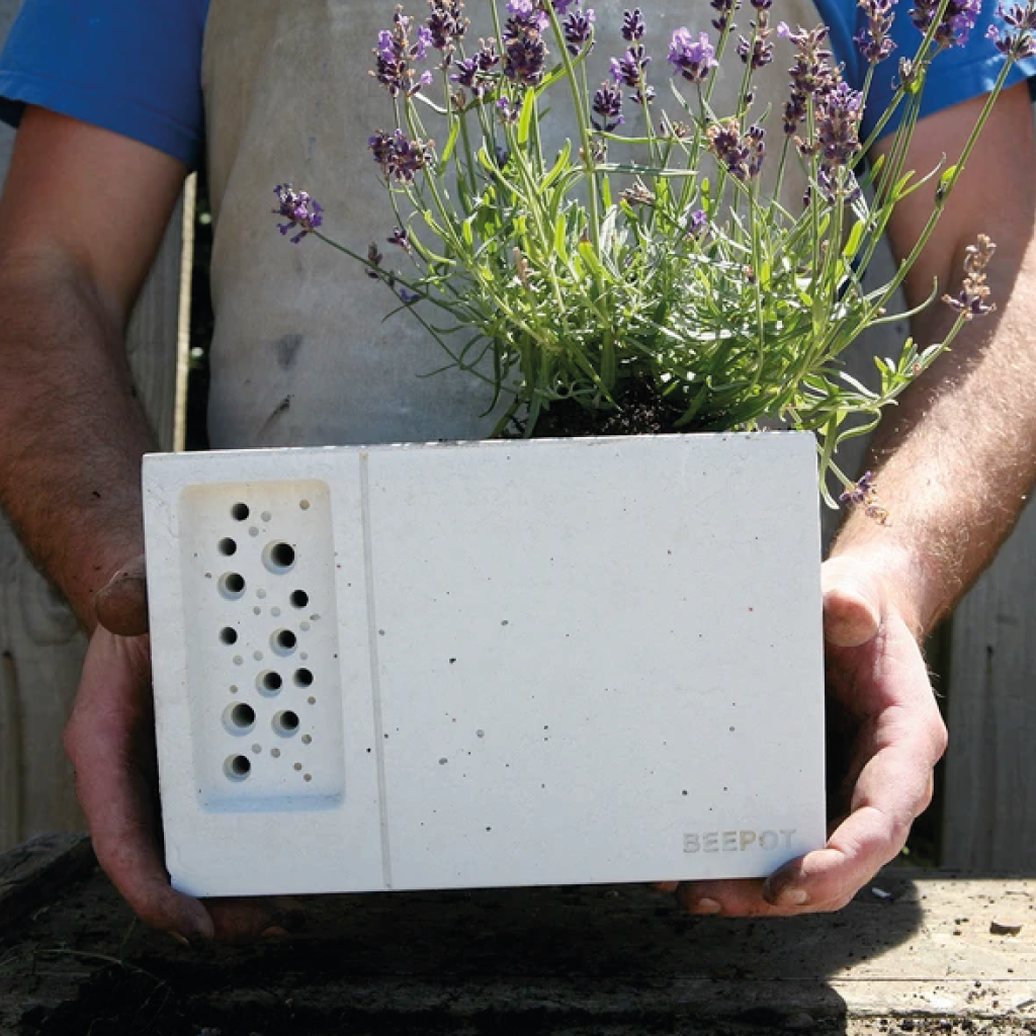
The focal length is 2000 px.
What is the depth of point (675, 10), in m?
1.110
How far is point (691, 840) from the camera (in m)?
0.832
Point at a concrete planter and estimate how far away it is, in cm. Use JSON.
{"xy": [486, 661], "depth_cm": 82.3}
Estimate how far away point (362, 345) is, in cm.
111.8
